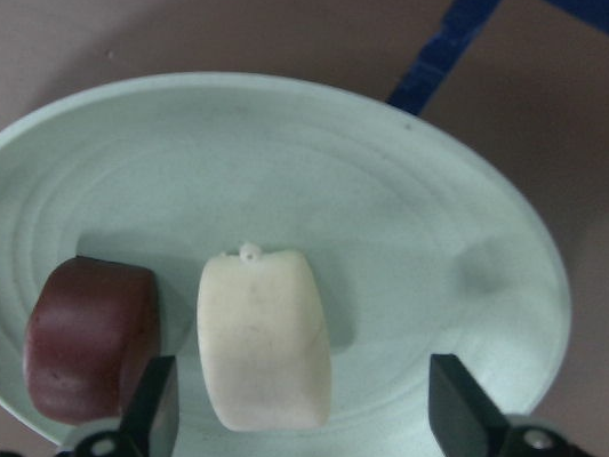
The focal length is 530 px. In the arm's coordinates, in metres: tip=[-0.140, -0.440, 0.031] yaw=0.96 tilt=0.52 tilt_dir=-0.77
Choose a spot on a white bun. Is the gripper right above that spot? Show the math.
White bun: pixel (264, 336)
Spot straight below the gripper: (301, 377)
Offset right in the image ≈ -0.011 m
Offset up in the image ≈ 0.018 m
Image right, in the arm's axes = (cos(yaw), sin(yaw)) = (cos(0.96), sin(0.96)) = (0.574, 0.819)
Image up, in the arm's axes = (-sin(yaw), cos(yaw)) = (-0.819, 0.574)
Move = offset right * image right + offset up * image up = -0.011 * (0.574, 0.819) + 0.018 * (-0.819, 0.574) = (-0.021, 0.001) m
Goal = tip + move = (-0.140, -0.440) + (-0.021, 0.001) = (-0.161, -0.439) m
Length of the move = sqrt((-0.021)^2 + 0.001^2) = 0.021 m
Lined up (within 0.02 m)? 0.021 >= 0.02, so no
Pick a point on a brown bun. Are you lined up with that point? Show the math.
Brown bun: pixel (87, 334)
Spot straight below the gripper: (301, 377)
Offset right in the image ≈ -0.066 m
Offset up in the image ≈ 0.011 m
Image right, in the arm's axes = (cos(yaw), sin(yaw)) = (cos(0.96), sin(0.96)) = (0.574, 0.819)
Image up, in the arm's axes = (-sin(yaw), cos(yaw)) = (-0.819, 0.574)
Move = offset right * image right + offset up * image up = -0.066 * (0.574, 0.819) + 0.011 * (-0.819, 0.574) = (-0.047, -0.048) m
Goal = tip + move = (-0.140, -0.440) + (-0.047, -0.048) = (-0.187, -0.488) m
Length of the move = sqrt((-0.047)^2 + (-0.048)^2) = 0.067 m
Lined up (within 0.02 m)? 0.067 >= 0.02, so no
